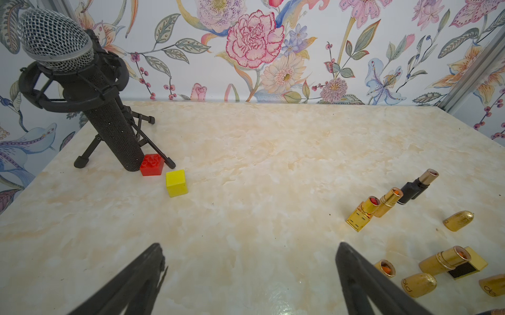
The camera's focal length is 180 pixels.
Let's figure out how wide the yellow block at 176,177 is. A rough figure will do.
29 millimetres.
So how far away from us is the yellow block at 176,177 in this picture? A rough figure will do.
295 millimetres.
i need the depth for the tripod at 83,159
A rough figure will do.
322 millimetres.
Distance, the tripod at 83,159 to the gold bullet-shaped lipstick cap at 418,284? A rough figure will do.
533 millimetres.
